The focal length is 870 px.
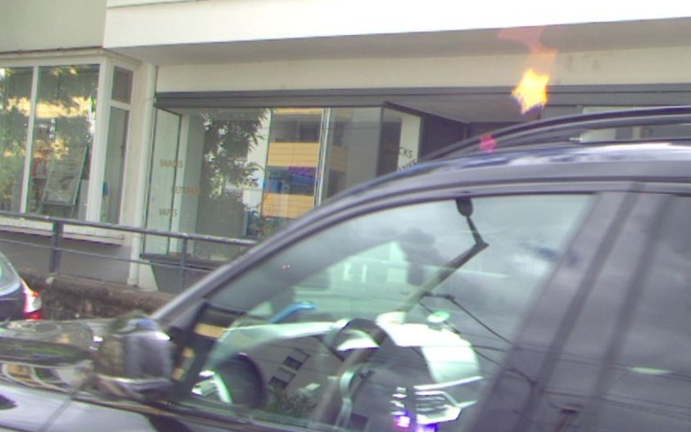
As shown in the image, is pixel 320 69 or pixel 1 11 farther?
pixel 1 11

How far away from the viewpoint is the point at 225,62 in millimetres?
11497

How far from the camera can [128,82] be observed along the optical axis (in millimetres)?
12439

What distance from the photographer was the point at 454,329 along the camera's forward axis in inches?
127

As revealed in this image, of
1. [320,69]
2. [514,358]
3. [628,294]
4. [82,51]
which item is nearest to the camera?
[628,294]

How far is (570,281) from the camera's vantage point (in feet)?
4.91

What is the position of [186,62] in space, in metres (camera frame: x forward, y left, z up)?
(11.74, 2.02, 1.89)

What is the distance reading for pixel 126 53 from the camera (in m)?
11.6

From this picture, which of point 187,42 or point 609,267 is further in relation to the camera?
point 187,42

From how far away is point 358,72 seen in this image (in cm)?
1028

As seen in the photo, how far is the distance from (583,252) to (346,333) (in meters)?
0.82

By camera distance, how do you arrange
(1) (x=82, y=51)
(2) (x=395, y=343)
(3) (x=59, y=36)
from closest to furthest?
(2) (x=395, y=343), (1) (x=82, y=51), (3) (x=59, y=36)

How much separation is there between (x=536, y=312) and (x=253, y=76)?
1008cm

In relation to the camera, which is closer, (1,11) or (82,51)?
(82,51)

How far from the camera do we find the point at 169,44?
10.9m

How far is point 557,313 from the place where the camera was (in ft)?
4.66

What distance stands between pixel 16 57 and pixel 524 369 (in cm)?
1176

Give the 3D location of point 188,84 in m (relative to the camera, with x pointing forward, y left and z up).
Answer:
(11.97, 2.02, 1.66)

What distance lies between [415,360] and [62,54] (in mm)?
11343

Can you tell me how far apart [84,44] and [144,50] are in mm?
2379

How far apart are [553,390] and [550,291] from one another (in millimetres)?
1680

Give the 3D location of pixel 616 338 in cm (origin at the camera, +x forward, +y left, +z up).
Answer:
(140, -45, -20)

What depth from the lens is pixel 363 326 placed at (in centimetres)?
212
